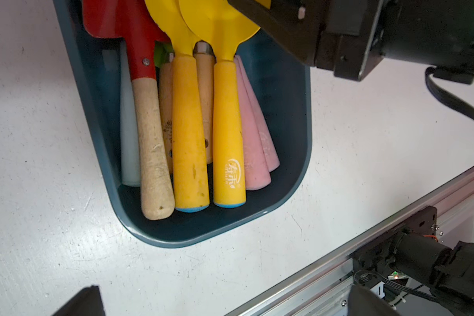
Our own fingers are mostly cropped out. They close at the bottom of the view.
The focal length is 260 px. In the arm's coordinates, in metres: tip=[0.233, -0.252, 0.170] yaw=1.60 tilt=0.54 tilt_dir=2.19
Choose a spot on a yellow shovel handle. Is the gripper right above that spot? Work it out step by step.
Yellow shovel handle: at (227, 135)
Spot straight below the gripper: (161, 212)
Offset right in the picture ≈ 0.050 m
Offset up in the picture ≈ 0.046 m
Picture right, in the arm's axes = (cos(yaw), sin(yaw)) = (cos(1.60), sin(1.60)) = (-0.029, 1.000)
Picture up, in the arm's axes = (-sin(yaw), cos(yaw)) = (-1.000, -0.029)
Move = offset right * picture right + offset up * picture up = 0.050 * (-0.029, 1.000) + 0.046 * (-1.000, -0.029) = (-0.047, 0.049) m
Target = tip + move = (0.233, -0.252) + (-0.047, 0.049) = (0.186, -0.203) m
Distance to move = sqrt((-0.047)^2 + 0.049^2) = 0.068 m
Lined up (within 0.02 m)? 0.068 >= 0.02, so no
